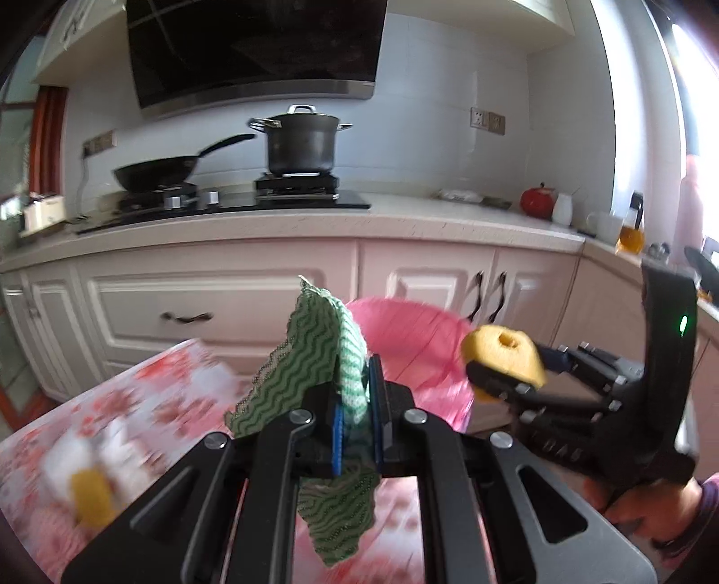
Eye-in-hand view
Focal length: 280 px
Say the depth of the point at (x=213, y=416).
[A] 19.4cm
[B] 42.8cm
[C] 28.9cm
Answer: C
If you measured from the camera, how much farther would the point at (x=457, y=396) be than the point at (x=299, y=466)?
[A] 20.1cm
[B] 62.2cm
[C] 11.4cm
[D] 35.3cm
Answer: A
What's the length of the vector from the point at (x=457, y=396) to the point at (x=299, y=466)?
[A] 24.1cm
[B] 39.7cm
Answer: A
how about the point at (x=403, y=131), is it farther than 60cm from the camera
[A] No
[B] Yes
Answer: B
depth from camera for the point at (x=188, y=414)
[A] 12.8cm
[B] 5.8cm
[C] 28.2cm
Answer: C
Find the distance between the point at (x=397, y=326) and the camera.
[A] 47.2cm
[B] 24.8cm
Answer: A
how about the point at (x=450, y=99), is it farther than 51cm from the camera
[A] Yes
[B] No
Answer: A
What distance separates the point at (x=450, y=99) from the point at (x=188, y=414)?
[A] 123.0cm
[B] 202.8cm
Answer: A
